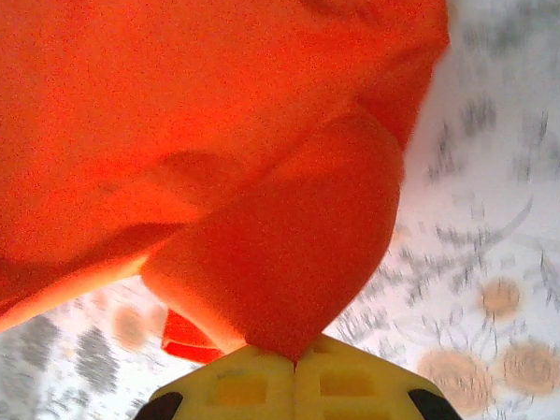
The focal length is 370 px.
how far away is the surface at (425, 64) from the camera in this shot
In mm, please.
206 millimetres
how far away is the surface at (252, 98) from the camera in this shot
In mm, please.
243 millimetres
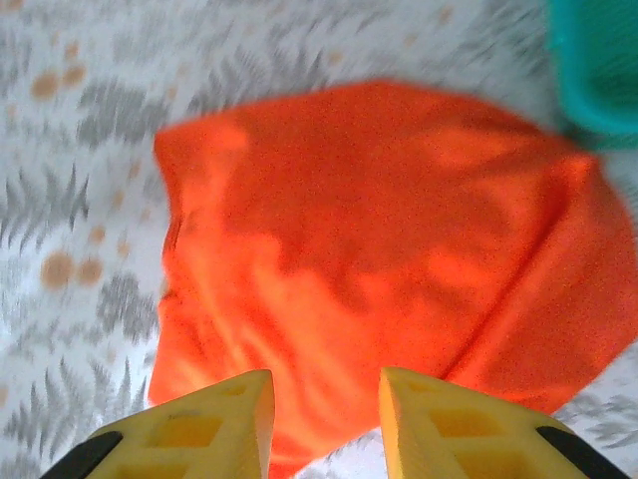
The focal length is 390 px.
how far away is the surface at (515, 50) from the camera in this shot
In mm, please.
363 millimetres
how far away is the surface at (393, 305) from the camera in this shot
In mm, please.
269 millimetres
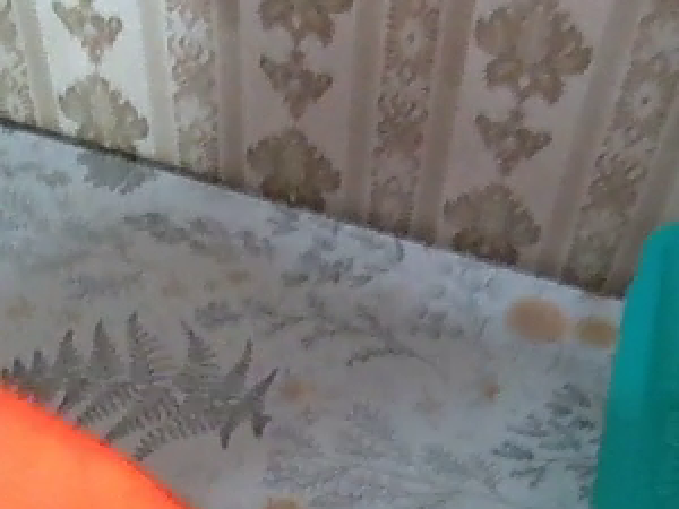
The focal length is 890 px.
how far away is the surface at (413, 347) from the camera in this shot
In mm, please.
548 millimetres
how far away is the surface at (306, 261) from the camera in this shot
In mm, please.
595 millimetres
